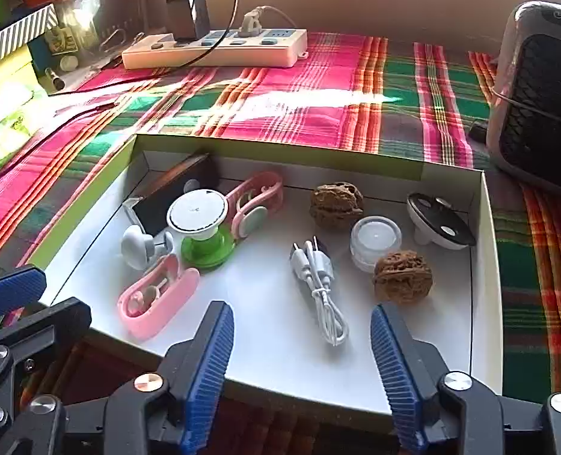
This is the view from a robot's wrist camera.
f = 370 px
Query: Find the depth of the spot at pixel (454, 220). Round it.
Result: 19 centimetres
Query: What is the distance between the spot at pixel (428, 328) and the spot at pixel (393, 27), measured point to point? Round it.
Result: 49 centimetres
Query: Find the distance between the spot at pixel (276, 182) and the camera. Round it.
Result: 23 centimetres
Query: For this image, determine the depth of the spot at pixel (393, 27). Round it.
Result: 49 centimetres
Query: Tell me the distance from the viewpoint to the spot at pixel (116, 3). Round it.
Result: 51 centimetres
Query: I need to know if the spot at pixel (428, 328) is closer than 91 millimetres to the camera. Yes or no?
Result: no
